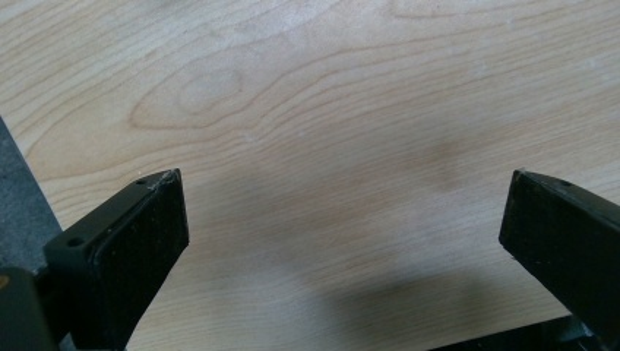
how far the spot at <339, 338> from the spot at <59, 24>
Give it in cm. 16
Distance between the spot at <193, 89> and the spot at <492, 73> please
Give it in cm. 10
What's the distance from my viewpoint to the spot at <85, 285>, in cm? 6
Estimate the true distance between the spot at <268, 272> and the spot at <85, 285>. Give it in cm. 8
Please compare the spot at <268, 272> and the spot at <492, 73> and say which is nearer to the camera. spot at <492, 73>
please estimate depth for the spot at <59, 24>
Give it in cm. 11
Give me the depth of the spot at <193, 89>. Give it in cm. 11
